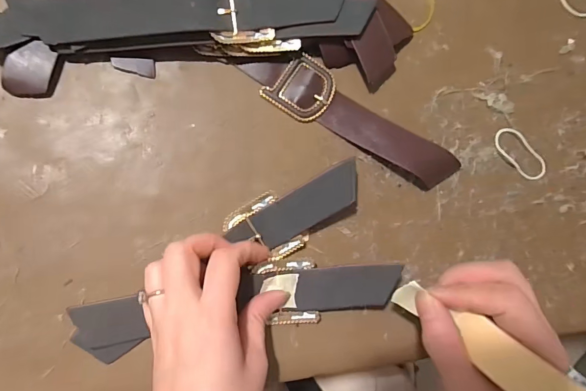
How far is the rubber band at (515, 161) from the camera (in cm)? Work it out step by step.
Opposite edges: (497, 130), (542, 178)
True span ≈ 5.4 cm
Span in the image = √((542 - 497)² + (178 - 130)²) = 66 px
Focal length ≈ 380 px
Distance = focal length × true span / span in the image = 380 × 5.4 / 66 = 31.1 cm
